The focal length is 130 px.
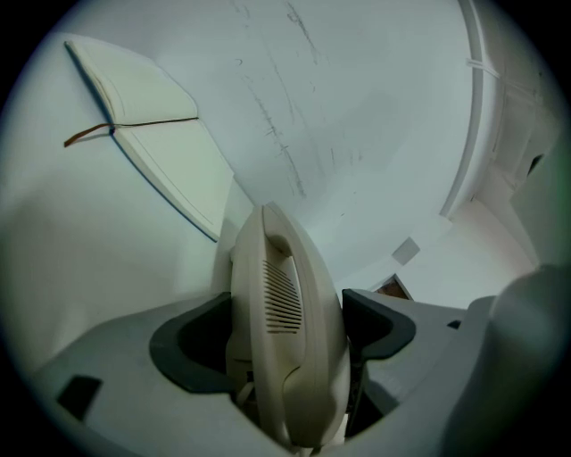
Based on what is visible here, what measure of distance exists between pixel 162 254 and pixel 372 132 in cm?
50.9

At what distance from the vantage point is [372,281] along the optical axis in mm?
999

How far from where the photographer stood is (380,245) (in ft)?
2.669

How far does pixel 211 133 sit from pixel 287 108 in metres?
0.172

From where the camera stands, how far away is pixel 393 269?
3.240 ft

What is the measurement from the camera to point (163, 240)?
0.085m

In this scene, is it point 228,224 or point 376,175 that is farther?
point 376,175

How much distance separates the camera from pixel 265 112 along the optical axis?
232 millimetres

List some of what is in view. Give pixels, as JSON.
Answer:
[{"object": "slotted handset", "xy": [280, 277]}]

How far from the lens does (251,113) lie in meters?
0.228

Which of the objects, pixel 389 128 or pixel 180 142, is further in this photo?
pixel 389 128

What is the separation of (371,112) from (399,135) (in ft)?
0.511

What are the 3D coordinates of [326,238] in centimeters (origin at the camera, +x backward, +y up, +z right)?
(-58.2, -5.0, 17.2)

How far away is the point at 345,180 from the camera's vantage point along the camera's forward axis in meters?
0.402

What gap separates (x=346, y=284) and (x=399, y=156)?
101.4 centimetres

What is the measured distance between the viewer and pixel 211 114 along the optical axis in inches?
8.14

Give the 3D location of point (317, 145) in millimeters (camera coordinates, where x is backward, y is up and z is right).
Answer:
(-308, 211, 76)

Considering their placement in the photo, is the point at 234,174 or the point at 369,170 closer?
the point at 234,174
